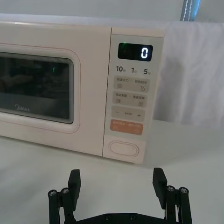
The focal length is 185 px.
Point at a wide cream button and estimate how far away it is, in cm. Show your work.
Position in the image: (123, 148)
Edge pixels: (109, 146), (138, 151)
Span in pixels = √((138 - 109)² + (151 - 146)²) = 29 px
True span ≈ 5.7 cm
Distance = focal length · true span / span in pixels = 185 · 5.7 / 29 = 36.4 cm
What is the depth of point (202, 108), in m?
0.63
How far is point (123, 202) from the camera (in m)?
0.29
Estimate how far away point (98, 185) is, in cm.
31.5
